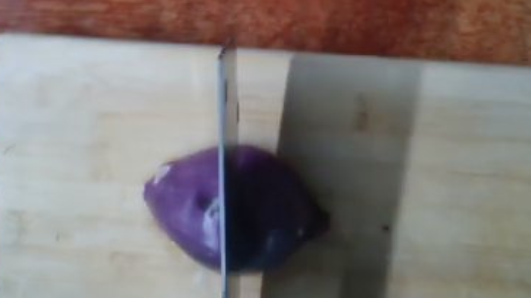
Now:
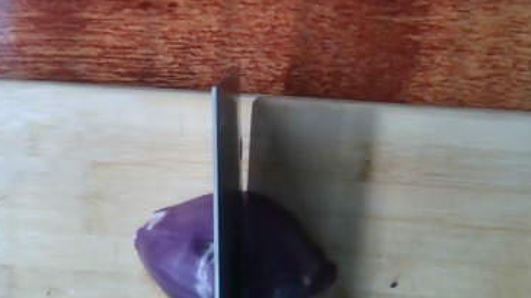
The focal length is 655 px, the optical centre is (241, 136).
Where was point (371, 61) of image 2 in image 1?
[367, 18]
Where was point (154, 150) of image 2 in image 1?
[160, 101]
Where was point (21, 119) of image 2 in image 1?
[31, 71]
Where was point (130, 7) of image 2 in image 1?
out of view
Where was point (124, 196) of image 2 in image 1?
[130, 146]
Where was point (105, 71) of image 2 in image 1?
[112, 26]
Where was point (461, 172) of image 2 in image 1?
[452, 122]
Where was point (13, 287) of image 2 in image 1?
[23, 233]
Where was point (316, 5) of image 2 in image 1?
out of view
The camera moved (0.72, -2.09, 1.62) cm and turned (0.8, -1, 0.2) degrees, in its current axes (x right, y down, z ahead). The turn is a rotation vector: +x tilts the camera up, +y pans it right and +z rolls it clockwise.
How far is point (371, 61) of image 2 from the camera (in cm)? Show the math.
Same point in image 1: (367, 18)
Lens distortion: small
Without the rotation = (367, 18) rotated by (-0.8, 1, -0.2) degrees = (378, 27)
Disparity in y = 27 - 61 = -34 px
Pixels from centre = 27 - 136 = -109 px
Depth = (focal length * move down - pixels from centre * move ahead) / disparity = (655 * (-2.09) - (-109) * 1.62) / (-34) = (-1368.95 - (-176.58)) / (-34) = -1192.37 / (-34) = 35.1 cm
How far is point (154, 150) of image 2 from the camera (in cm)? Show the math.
Same point in image 1: (160, 101)
Lens distortion: small
Without the rotation = (160, 101) rotated by (-0.8, 1, -0.2) degrees = (172, 110)
Disparity in y = 110 - 150 = -40 px
Pixels from centre = 110 - 136 = -26 px
Depth = (focal length * move down - pixels from centre * move ahead) / disparity = (655 * (-2.09) - (-26) * 1.62) / (-40) = (-1368.95 - (-42.12)) / (-40) = -1326.83 / (-40) = 33.2 cm
